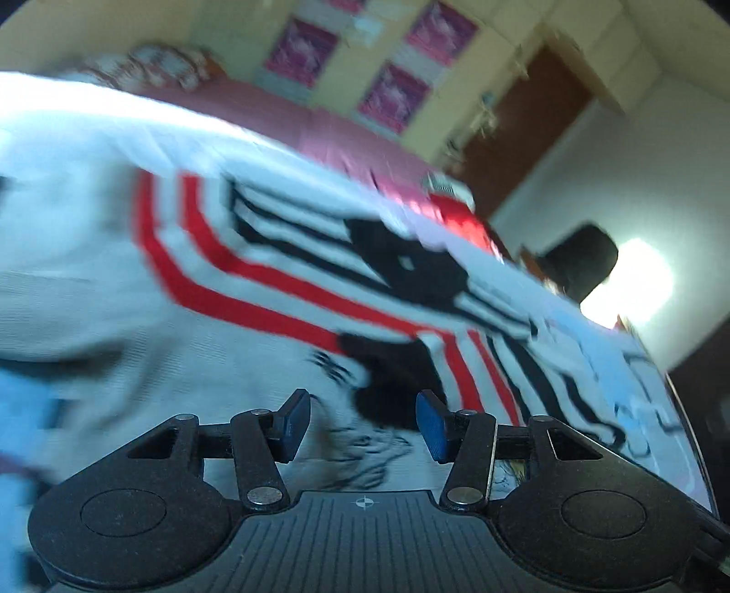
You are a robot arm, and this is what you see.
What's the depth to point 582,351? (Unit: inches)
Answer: 17.7 inches
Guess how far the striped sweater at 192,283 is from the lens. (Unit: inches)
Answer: 6.3 inches
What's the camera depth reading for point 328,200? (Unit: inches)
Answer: 12.2 inches
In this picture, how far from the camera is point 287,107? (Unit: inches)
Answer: 59.3 inches
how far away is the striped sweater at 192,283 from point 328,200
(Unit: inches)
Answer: 7.3 inches
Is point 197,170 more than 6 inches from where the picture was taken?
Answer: yes
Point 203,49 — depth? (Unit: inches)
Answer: 64.4 inches
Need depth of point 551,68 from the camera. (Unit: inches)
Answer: 88.6 inches
